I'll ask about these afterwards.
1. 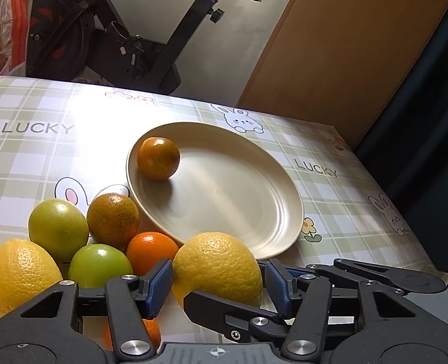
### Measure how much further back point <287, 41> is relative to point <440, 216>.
Something like 11.9 cm.

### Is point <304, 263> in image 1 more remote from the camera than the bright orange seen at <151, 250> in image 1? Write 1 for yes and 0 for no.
1

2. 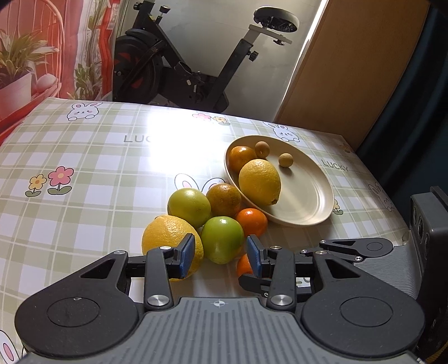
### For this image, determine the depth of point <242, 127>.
Somewhere near 42.9 cm.

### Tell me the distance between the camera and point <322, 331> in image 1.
Approximately 6.4 cm.

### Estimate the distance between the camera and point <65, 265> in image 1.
16.8 cm, roughly.

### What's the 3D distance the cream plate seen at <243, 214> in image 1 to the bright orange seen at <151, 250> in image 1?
Straight line: 12.4 cm.

